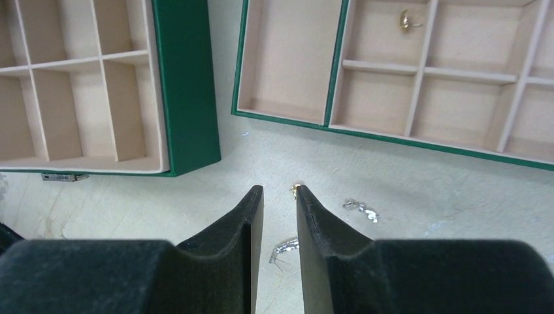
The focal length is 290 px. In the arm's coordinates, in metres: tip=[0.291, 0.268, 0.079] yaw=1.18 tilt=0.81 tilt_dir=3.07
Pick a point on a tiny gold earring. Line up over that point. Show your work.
Tiny gold earring: pixel (404, 19)
Where the gripper would land: (309, 170)
Gap right in the picture: about 0.061 m
Gap up in the picture: about 0.096 m
Picture right, in the arm's axes = (cos(yaw), sin(yaw)) = (cos(1.18), sin(1.18)) = (0.381, 0.925)
Picture up, in the arm's axes = (-sin(yaw), cos(yaw)) = (-0.925, 0.381)
Move = gap right * picture right + gap up * picture up = 0.061 * (0.381, 0.925) + 0.096 * (-0.925, 0.381) = (-0.066, 0.093) m
New position = tip + move = (0.291, 0.268) + (-0.066, 0.093) = (0.225, 0.361) m
Distance to move = sqrt((-0.066)^2 + 0.093^2) = 0.114 m
Lined up to begin with (within 0.02 m)? 0.114 >= 0.02, so no
